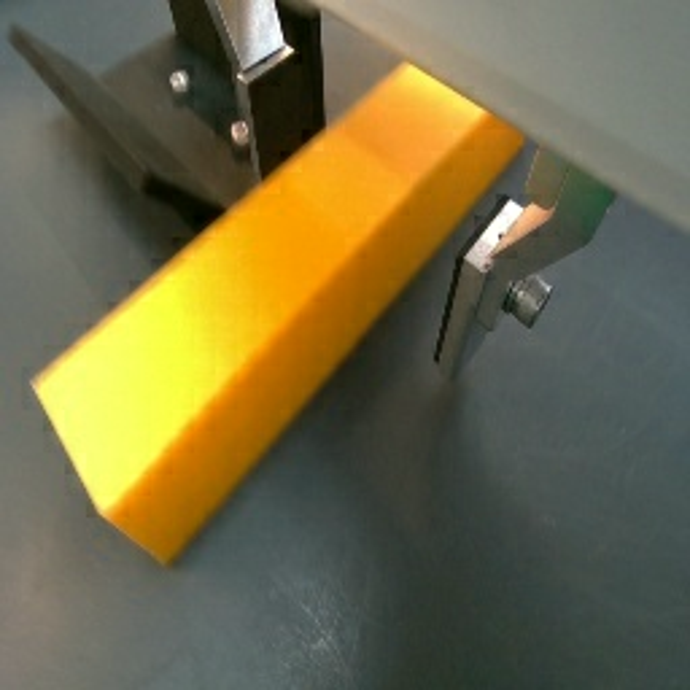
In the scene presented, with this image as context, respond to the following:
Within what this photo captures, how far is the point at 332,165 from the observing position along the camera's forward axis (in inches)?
5.50

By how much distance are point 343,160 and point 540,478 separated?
0.325 ft

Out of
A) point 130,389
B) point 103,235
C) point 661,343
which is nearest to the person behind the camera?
point 130,389

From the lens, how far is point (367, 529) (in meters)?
0.125

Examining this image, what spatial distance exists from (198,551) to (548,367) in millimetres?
124

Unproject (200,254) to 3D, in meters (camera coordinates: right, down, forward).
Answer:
(-0.041, -0.020, 0.125)

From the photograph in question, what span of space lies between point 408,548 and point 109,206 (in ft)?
0.559

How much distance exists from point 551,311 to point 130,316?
0.143m

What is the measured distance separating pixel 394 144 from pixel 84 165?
0.158 meters

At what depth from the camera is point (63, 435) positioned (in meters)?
0.101

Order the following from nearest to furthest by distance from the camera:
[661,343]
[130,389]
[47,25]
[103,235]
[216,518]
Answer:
1. [130,389]
2. [216,518]
3. [661,343]
4. [103,235]
5. [47,25]

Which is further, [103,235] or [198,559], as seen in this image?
[103,235]

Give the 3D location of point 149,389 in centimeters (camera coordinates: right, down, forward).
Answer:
(-4.7, 0.8, 10.5)

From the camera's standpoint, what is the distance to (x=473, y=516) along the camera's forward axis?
0.411 ft

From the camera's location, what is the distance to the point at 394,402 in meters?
0.143

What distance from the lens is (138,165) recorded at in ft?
0.469

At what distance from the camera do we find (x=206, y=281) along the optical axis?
0.120 m

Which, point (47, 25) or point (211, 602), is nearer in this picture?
point (211, 602)

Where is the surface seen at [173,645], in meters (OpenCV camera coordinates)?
(-0.045, 0.062, 0.114)

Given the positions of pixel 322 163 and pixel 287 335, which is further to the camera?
pixel 322 163

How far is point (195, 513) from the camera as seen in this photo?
0.395 ft

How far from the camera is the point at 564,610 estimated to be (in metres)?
0.113
